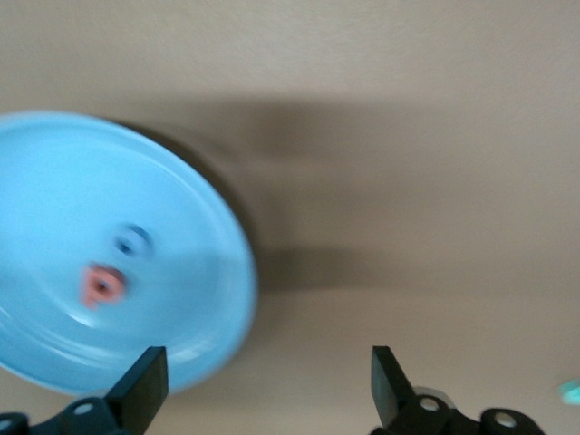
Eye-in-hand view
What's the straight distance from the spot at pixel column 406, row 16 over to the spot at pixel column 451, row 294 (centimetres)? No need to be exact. 19 cm
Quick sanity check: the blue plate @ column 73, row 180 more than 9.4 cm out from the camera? yes
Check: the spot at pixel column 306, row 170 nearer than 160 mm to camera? no
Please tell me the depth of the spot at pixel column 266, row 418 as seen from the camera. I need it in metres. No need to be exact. 0.30 m
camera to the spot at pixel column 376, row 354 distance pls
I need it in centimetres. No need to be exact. 14 cm
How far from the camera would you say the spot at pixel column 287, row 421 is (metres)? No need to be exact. 0.30 m
